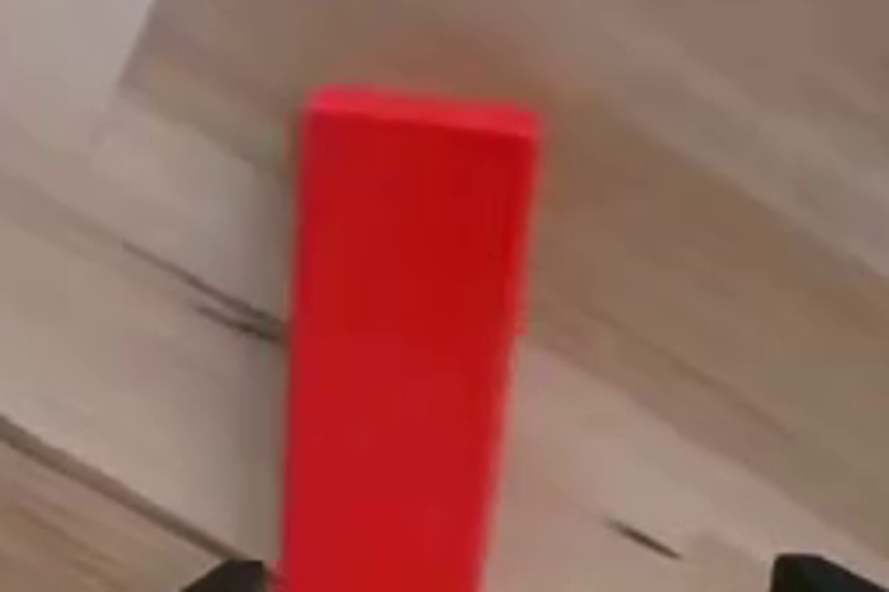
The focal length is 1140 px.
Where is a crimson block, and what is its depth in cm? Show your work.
Location: (400, 408)
Edge pixels: (285, 400), (504, 417)
Size in the image = √((504 - 285)² + (417 - 400)²) = 220 px
Actual size ≈ 2.9 cm
Distance from the camera = focal length · actual size / size in the image = 1140 · 2.9 / 220 = 15.0 cm
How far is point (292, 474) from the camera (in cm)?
15.7
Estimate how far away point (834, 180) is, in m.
0.149
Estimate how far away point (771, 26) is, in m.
0.142
